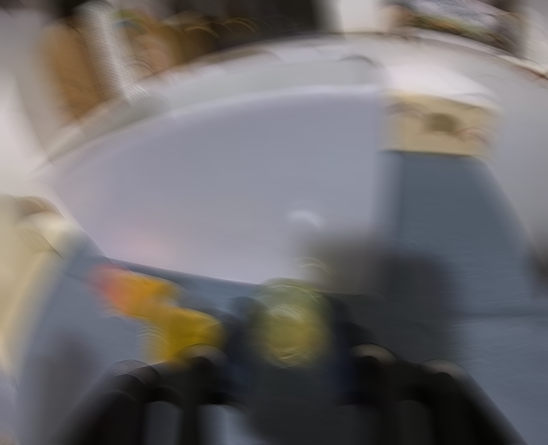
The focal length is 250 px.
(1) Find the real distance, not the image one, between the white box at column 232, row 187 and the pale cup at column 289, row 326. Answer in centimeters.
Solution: 7.0
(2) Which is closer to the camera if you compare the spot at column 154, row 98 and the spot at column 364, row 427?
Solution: spot at column 364, row 427
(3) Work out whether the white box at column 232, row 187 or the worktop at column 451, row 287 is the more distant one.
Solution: worktop
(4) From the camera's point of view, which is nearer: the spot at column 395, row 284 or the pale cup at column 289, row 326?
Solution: pale cup at column 289, row 326
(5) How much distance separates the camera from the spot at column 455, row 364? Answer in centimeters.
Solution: 9.1
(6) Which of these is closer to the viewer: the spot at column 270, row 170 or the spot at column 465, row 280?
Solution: spot at column 270, row 170
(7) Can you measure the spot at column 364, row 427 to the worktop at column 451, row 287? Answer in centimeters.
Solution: 10.3
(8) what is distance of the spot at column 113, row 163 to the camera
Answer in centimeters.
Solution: 10.6
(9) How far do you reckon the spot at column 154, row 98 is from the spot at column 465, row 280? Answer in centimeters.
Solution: 41.0
